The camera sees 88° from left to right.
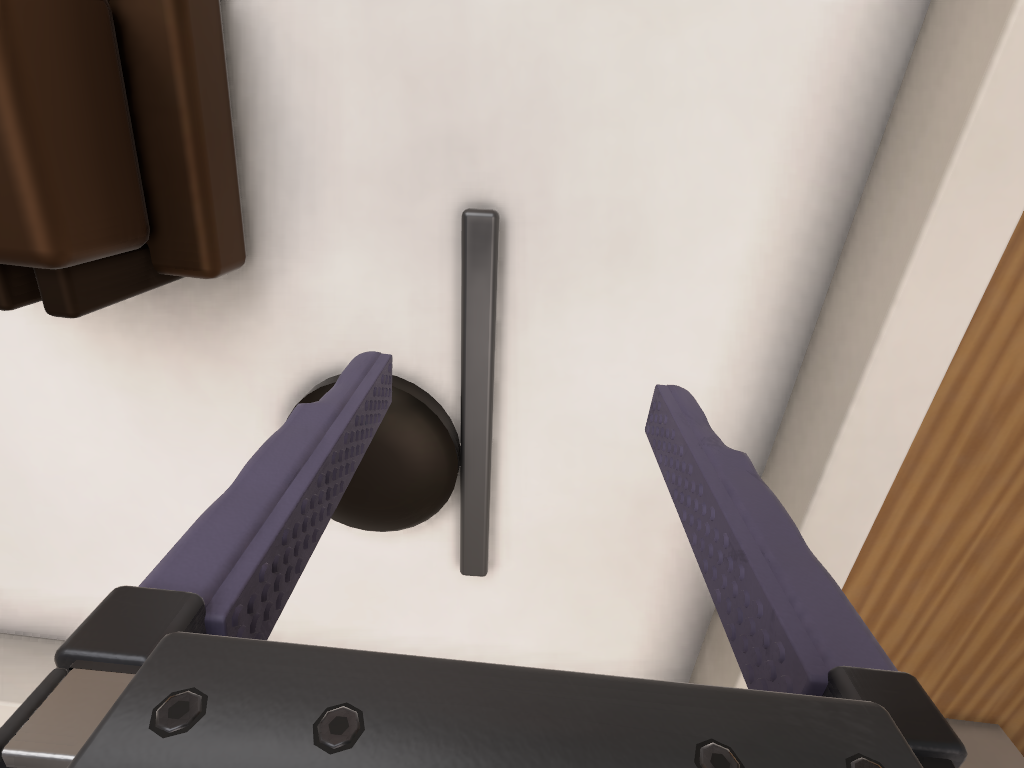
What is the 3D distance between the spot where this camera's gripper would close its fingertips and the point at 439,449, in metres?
0.103

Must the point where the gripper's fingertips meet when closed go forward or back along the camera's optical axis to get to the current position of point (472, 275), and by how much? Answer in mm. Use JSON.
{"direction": "forward", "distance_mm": 63}

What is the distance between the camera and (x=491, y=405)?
25.8 cm

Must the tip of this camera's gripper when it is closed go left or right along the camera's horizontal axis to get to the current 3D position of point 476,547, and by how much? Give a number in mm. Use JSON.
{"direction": "left", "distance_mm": 23}

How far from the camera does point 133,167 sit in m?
0.191

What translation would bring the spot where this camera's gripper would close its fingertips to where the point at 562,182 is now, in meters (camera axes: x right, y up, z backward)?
(0.018, 0.086, -0.053)

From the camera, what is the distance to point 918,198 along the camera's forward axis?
18.3 centimetres

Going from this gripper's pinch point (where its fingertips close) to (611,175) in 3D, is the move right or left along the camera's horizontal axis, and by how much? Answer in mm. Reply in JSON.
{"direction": "right", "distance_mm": 38}

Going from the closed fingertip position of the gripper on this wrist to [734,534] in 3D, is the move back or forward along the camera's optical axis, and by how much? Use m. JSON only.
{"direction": "back", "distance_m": 0.066}

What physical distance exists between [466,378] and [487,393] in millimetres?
12

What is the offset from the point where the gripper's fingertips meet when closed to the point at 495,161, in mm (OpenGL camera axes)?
(-10, 94, -51)

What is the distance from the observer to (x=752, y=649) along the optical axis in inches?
3.52

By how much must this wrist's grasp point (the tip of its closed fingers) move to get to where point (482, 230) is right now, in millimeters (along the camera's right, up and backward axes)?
(-15, 67, -55)

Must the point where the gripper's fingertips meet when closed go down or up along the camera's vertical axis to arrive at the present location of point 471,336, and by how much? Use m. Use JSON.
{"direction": "up", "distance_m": 0.024}

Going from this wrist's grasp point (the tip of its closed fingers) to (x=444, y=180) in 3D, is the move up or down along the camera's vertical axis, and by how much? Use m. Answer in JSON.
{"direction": "up", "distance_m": 0.088}

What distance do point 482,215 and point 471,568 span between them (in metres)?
0.191

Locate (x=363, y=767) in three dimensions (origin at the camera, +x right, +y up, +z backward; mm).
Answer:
(-13, -35, -48)

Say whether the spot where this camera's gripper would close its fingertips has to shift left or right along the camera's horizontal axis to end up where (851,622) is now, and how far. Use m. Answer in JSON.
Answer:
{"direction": "right", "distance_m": 0.050}

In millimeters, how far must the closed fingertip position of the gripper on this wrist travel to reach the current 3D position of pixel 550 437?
108
